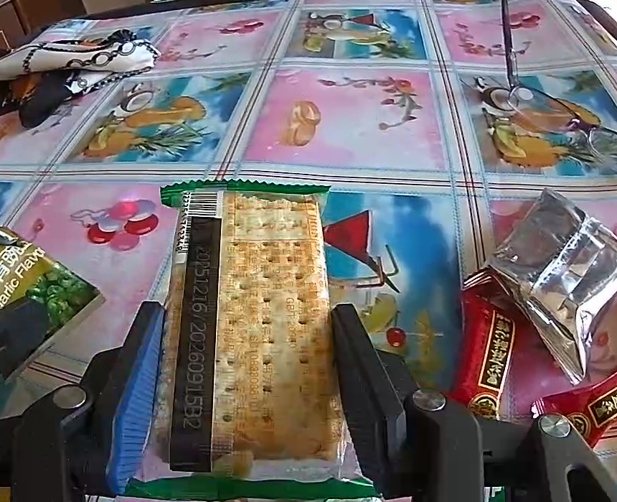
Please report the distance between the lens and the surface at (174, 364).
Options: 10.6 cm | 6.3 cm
10.6 cm

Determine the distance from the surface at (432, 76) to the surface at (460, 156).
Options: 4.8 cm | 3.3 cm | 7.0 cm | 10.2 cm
10.2 cm

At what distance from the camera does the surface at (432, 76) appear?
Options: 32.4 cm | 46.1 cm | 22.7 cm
32.4 cm

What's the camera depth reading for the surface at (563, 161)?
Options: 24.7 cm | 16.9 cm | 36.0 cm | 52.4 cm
24.7 cm

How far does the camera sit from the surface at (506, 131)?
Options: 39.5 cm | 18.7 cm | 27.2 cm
27.2 cm

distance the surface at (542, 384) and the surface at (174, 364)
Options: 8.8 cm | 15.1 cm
15.1 cm

